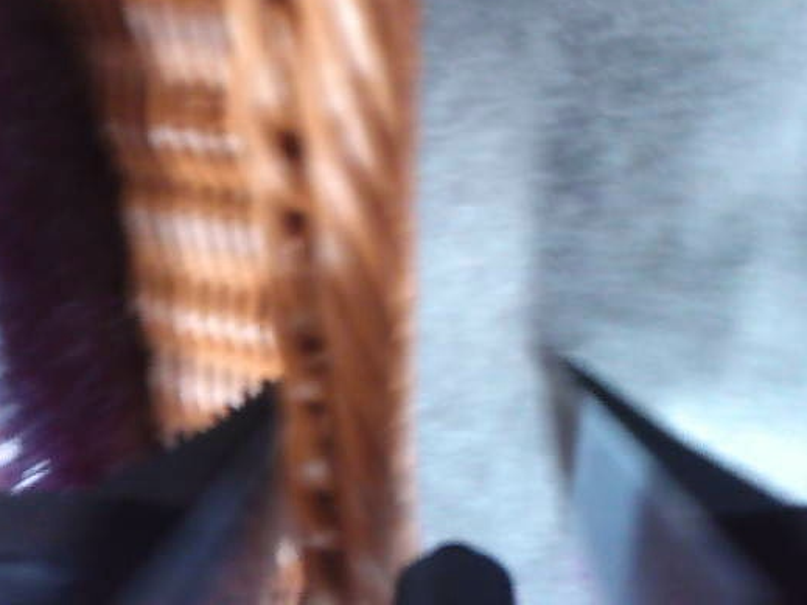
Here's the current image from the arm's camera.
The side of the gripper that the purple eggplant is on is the left.
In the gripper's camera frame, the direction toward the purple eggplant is down.
